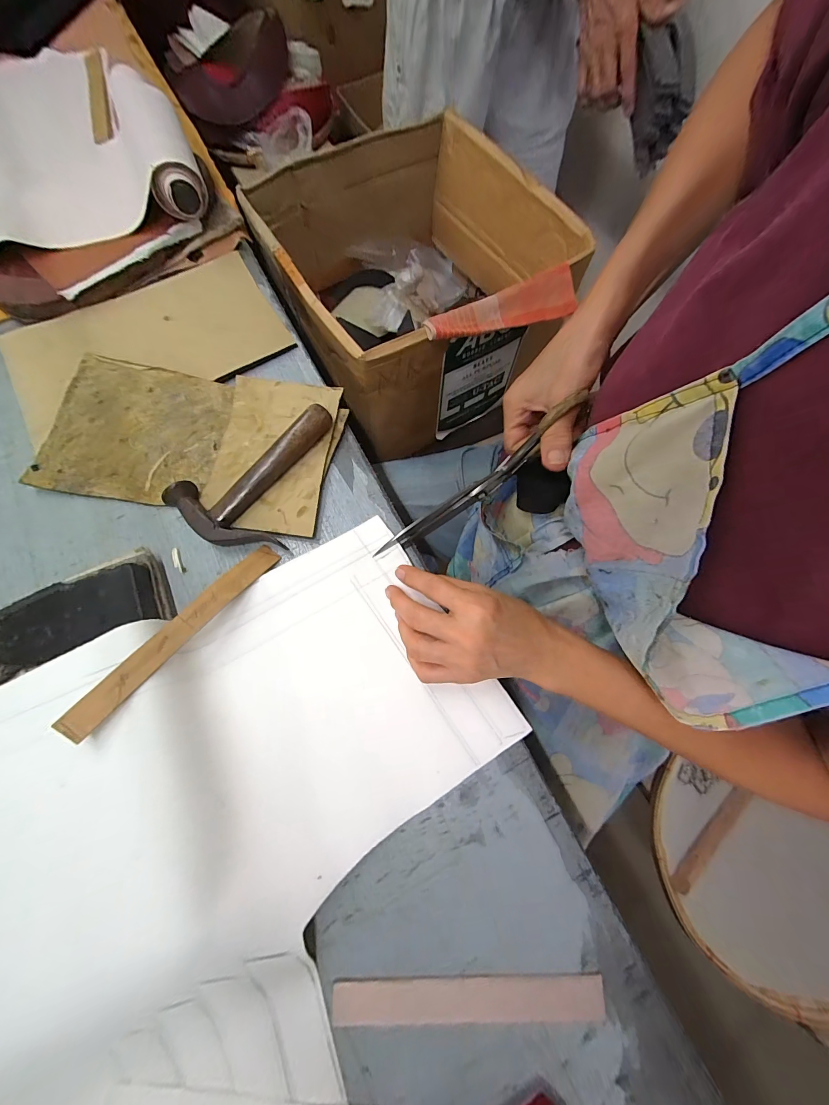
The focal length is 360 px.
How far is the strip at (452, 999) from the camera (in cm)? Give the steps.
Edges: (331, 1003), (604, 998)
Physical size: about 19.8 cm
Size in pixels = sqrt((604 - 331)^2 + (1003 - 998)^2) = 273 px
Depth = focal length * physical size / size in pixels = 360 * 19.8 / 273 = 26.1 cm
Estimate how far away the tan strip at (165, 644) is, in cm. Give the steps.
Edges: (64, 737), (271, 549)
Physical size: about 23.5 cm
Size in pixels = sqrt((271 - 64)^2 + (737 - 549)^2) = 280 px
Depth = focal length * physical size / size in pixels = 360 * 23.5 / 280 = 30.2 cm
